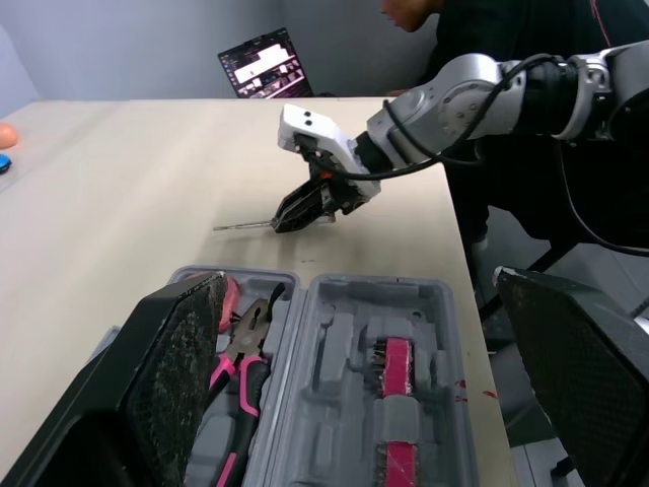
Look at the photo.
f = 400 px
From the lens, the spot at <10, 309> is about 0.358m away.
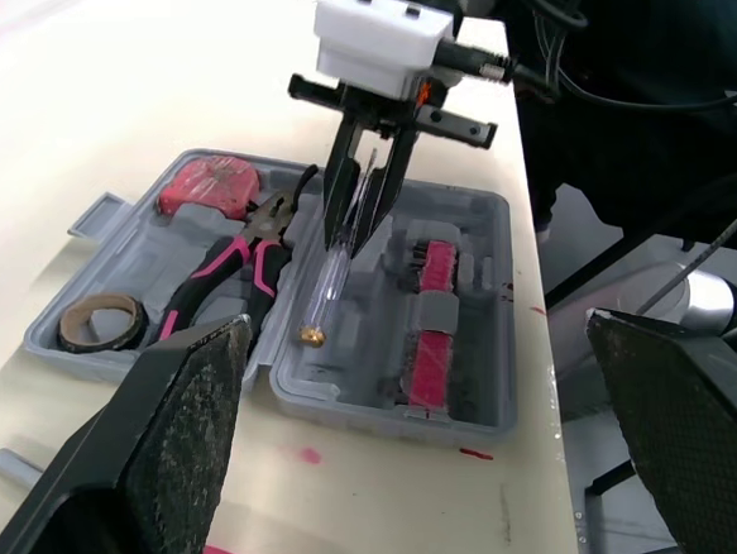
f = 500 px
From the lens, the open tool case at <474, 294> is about 0.290m away.
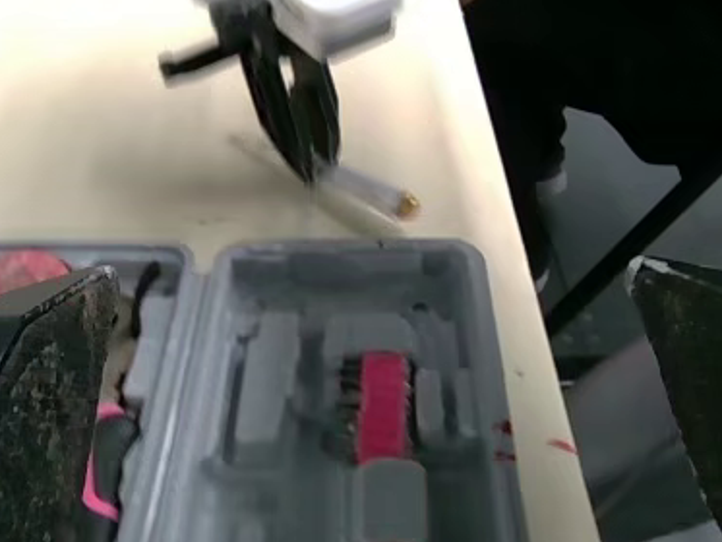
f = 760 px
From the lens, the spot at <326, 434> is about 0.279m away.
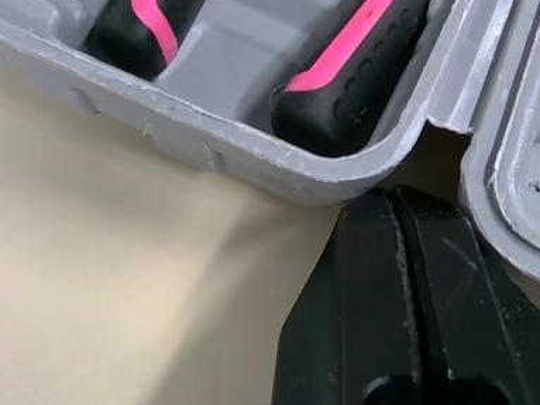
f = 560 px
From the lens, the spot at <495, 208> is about 0.074m away.
